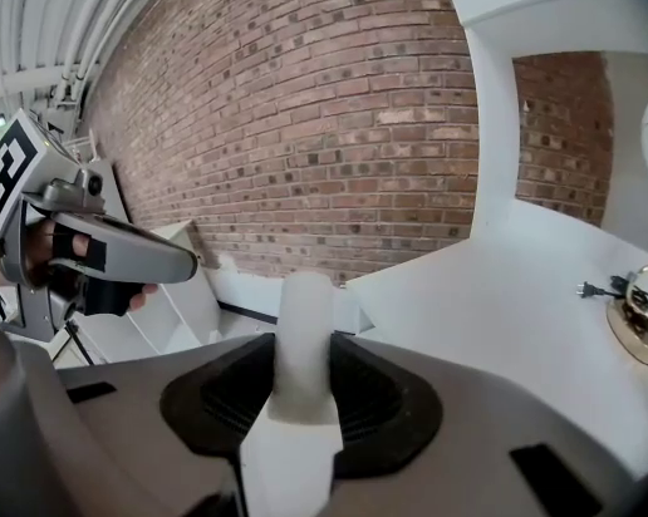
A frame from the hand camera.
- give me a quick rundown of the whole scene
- A gripper in the foreground has a white, rounded object between its black pads, and a hand is holding a second grey gripper device at the left. Behind them is a brick wall with white shelving or furniture in front of it. A black plug and part of a round metallic object sit on the white surface at the right.
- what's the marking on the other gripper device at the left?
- A black and white square tag pattern
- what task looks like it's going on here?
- Someone seems to be using hand-held grippers to hold a white, rounded object near a white shelf unit.
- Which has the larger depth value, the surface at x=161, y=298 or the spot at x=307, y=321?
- the surface at x=161, y=298
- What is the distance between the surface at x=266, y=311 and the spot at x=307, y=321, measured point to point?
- 125.3 cm
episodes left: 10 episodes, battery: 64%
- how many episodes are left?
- 10 episodes
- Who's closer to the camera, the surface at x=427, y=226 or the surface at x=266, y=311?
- the surface at x=427, y=226
